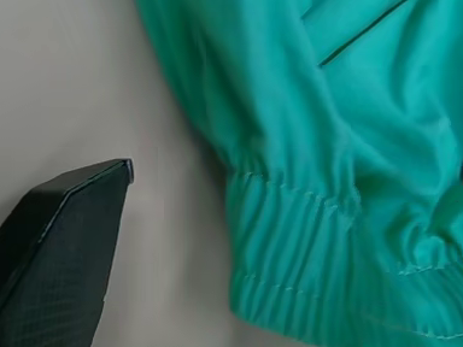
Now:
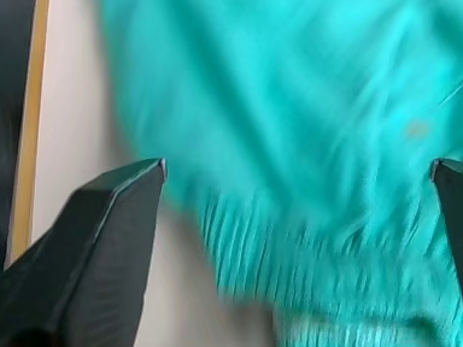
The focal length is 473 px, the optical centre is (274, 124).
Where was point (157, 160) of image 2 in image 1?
on the gripper
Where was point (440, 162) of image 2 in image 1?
on the gripper
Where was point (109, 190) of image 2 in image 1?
on the gripper
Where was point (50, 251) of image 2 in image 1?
on the gripper
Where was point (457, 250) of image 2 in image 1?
on the gripper
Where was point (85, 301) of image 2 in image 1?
on the gripper
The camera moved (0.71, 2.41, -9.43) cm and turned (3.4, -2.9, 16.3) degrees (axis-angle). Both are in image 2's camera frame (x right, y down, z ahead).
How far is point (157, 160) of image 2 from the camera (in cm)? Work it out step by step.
Match in image 1: it moves with the camera, so can't triangulate
Depth: about 10.3 cm
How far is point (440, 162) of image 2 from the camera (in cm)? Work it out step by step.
Match in image 1: it moves with the camera, so can't triangulate
Depth: about 10.2 cm
